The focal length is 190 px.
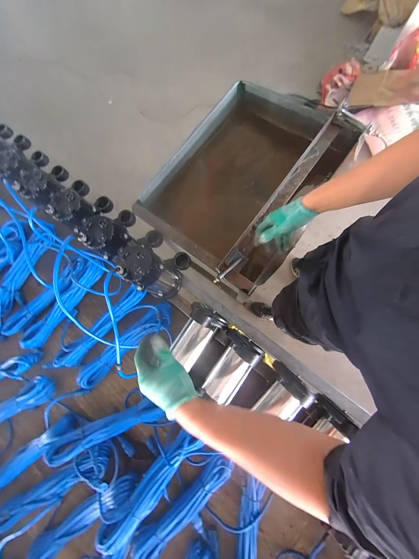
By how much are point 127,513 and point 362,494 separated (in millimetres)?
538

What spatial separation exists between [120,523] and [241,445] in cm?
45.5

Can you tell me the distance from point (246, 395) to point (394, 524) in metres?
0.412

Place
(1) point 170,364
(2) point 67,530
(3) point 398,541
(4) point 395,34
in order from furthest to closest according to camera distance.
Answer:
1. (4) point 395,34
2. (2) point 67,530
3. (1) point 170,364
4. (3) point 398,541

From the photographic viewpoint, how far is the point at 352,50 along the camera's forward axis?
165.0 cm

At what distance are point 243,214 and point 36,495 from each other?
1.189m

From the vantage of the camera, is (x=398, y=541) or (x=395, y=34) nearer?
(x=398, y=541)

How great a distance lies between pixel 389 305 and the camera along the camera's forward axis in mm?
205

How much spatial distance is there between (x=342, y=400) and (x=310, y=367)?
664 millimetres

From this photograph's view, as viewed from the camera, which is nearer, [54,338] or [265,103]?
[54,338]

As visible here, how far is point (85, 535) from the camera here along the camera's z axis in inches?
20.62

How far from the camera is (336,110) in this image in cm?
70.9

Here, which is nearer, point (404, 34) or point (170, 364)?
point (170, 364)

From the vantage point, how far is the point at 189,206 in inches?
35.84

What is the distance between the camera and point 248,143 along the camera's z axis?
907mm

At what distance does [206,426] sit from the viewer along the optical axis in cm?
29.5

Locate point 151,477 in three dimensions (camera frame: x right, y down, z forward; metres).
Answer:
(-0.147, 0.504, 0.490)

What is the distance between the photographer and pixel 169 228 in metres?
0.703

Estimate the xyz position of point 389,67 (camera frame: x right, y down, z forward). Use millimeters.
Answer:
(1307, -1538, 1396)

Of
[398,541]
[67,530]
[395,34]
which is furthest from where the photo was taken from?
[395,34]

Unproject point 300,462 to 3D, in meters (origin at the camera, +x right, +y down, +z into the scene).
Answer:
(0.130, 0.260, 0.273)

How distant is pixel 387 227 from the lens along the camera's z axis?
0.250 m

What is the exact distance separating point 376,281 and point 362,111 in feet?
6.305
